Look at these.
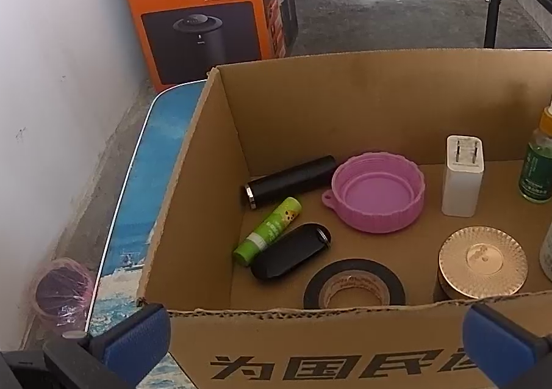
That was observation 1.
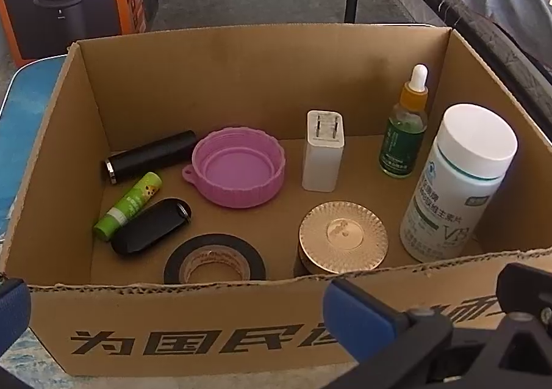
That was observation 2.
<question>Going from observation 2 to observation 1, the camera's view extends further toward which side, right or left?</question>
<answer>left</answer>
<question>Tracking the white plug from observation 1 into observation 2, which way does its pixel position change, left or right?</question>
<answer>left</answer>
